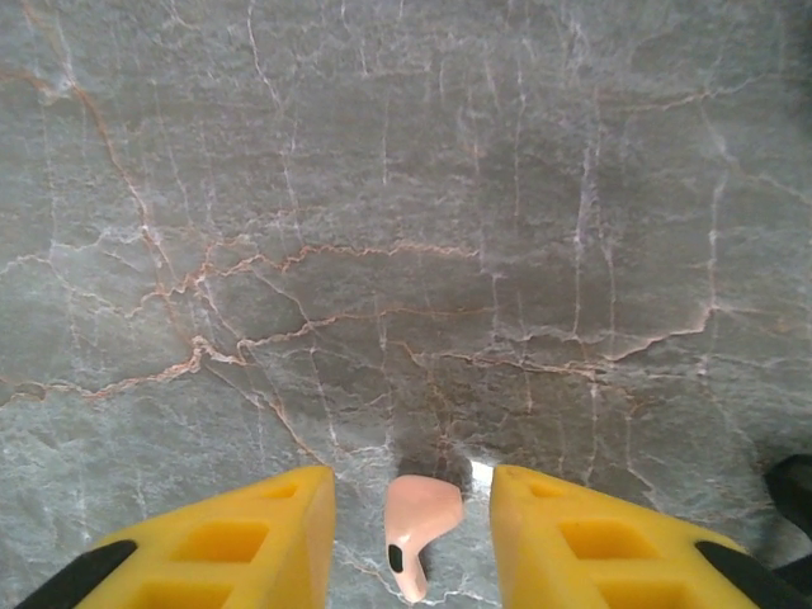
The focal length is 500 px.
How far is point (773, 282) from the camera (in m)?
0.082
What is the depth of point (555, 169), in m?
0.087
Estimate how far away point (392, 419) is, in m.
0.106
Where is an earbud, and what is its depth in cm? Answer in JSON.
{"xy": [424, 506], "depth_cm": 9.8}
